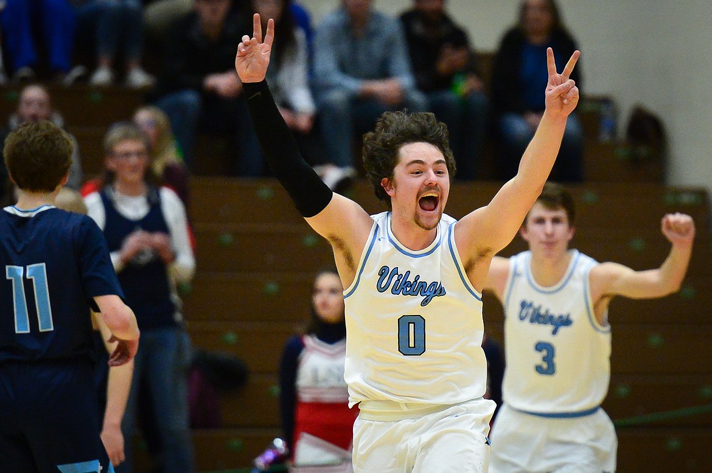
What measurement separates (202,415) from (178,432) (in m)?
2.17

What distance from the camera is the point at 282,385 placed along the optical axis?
36.2 ft

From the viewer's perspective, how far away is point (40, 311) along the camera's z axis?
693 centimetres

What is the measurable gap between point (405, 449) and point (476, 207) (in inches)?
348

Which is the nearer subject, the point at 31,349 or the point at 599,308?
the point at 31,349

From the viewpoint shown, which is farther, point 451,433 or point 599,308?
point 599,308

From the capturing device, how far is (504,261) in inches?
393

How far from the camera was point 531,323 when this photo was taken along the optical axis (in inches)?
375

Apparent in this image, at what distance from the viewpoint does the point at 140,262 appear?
1098cm

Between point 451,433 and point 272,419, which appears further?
point 272,419

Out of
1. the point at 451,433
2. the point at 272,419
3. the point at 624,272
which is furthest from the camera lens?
the point at 272,419

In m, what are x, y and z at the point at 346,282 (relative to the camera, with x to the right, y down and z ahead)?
(-0.04, 0.17, 7.20)

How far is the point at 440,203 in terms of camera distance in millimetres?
6906

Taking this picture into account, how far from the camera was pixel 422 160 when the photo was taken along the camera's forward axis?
698 cm

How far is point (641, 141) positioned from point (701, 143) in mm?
1350

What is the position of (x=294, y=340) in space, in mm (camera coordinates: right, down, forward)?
(-362, 611, 11125)

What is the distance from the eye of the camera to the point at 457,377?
688cm

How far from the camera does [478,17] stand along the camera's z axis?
22.0 m

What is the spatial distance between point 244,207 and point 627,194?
11.8 feet

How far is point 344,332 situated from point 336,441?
2.51ft

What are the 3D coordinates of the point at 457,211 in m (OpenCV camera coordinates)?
(0.84, -0.21, 15.69)

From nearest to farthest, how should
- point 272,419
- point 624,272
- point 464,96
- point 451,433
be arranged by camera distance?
point 451,433
point 624,272
point 272,419
point 464,96

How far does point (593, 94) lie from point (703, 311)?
6.15 m
